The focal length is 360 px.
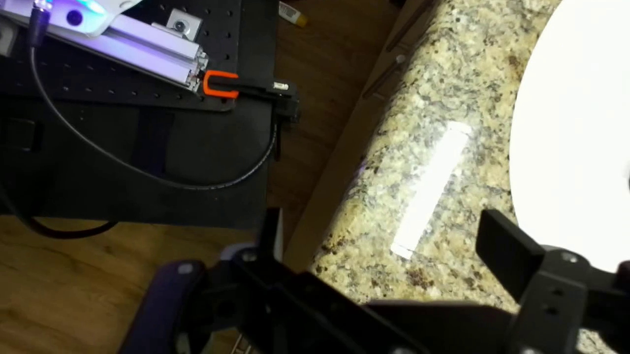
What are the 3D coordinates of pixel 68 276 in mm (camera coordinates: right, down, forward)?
(-793, 317, 1164)

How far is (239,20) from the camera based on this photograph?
1.394 ft

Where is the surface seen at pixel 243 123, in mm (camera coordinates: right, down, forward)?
(-85, -67, 434)

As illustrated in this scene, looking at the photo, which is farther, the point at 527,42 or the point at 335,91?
the point at 335,91

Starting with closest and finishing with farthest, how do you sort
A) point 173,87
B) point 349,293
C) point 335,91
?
1. point 349,293
2. point 173,87
3. point 335,91

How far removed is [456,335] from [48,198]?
0.47 meters

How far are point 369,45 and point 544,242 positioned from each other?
41.14 inches

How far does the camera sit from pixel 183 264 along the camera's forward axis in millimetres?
107

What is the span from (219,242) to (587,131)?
41.34 inches

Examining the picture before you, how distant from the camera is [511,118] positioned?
0.34m

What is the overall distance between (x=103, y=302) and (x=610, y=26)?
54.65 inches

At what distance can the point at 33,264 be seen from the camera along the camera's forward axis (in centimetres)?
115.6

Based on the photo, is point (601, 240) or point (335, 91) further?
point (335, 91)

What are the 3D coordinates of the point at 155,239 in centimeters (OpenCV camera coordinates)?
(-51.9, 19.9, 117.9)

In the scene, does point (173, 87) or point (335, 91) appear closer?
point (173, 87)

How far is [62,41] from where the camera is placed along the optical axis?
1.299ft

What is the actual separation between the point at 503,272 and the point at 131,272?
126.3 centimetres

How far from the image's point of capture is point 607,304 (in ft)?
0.37

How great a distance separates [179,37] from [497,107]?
330mm

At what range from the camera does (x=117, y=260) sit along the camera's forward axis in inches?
46.19

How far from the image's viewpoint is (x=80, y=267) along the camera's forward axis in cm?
116.6

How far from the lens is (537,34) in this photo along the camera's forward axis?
1.098 feet

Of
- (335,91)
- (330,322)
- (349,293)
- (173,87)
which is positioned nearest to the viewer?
(330,322)
